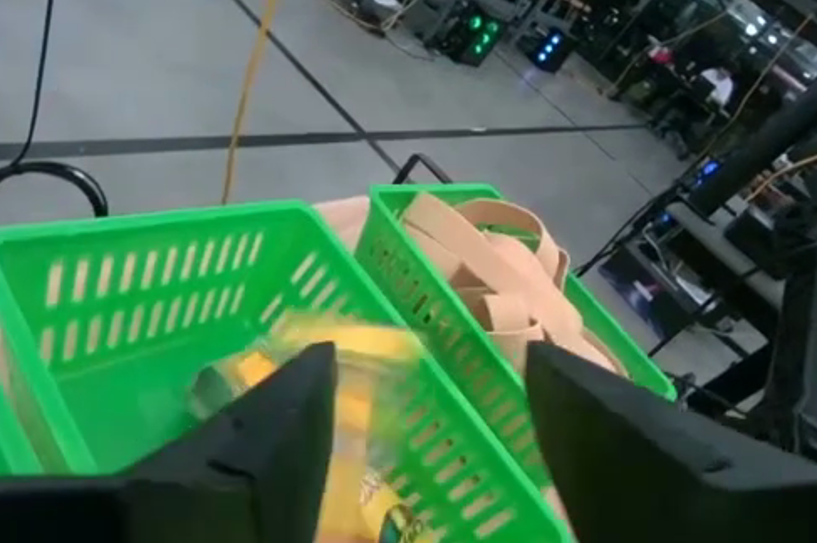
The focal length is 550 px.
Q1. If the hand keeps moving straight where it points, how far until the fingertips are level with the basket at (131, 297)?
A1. About 7.4 centimeters

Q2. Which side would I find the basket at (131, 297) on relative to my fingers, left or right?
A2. Left

